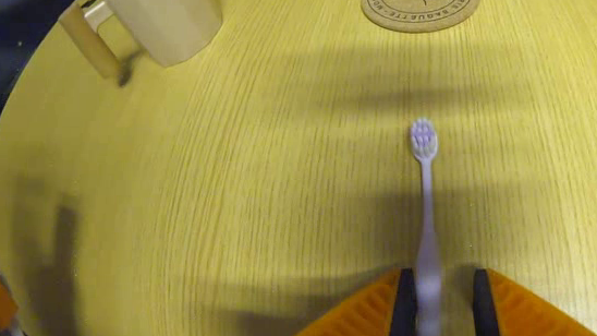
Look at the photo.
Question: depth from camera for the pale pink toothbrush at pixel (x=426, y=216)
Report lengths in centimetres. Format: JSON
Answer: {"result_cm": 15.4}

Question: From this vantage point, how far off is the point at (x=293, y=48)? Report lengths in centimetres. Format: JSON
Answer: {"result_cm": 23.7}

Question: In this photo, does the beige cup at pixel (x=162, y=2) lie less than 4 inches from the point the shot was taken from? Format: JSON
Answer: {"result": false}

